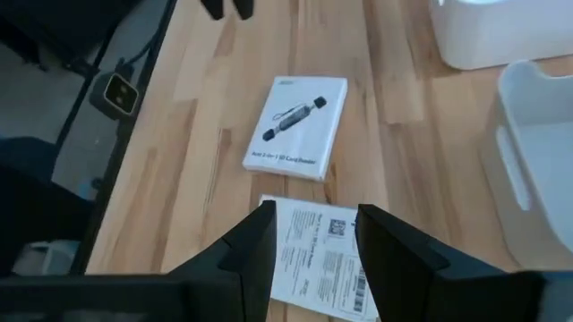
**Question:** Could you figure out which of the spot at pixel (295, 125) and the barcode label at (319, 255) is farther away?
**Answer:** The spot at pixel (295, 125)

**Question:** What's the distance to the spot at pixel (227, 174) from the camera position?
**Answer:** 308 millimetres

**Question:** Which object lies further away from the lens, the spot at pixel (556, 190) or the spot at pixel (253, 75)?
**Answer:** The spot at pixel (253, 75)

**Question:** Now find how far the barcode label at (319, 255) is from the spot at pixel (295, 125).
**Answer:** 130 millimetres

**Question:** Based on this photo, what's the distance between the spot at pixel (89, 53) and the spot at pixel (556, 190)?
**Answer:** 2809 millimetres

